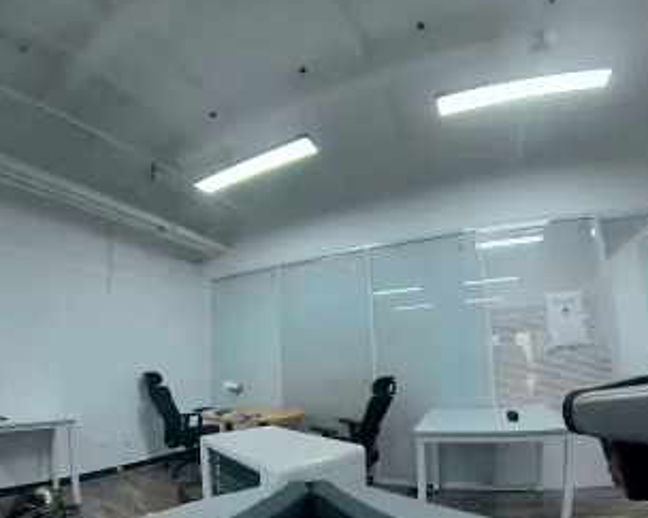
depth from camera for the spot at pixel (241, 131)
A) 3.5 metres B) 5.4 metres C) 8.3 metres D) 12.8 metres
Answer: A
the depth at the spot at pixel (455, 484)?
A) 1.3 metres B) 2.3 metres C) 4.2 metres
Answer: B
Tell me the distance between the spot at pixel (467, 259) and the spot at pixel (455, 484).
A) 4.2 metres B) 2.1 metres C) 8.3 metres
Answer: B
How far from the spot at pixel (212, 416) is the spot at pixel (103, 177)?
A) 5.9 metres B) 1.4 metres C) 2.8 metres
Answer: C
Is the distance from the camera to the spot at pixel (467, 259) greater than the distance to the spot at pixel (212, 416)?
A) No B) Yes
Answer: B
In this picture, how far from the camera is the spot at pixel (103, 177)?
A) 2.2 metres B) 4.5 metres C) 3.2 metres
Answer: C
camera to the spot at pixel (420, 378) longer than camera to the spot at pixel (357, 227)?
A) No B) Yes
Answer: A
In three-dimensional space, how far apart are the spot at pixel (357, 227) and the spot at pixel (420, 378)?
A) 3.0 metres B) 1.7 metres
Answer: B
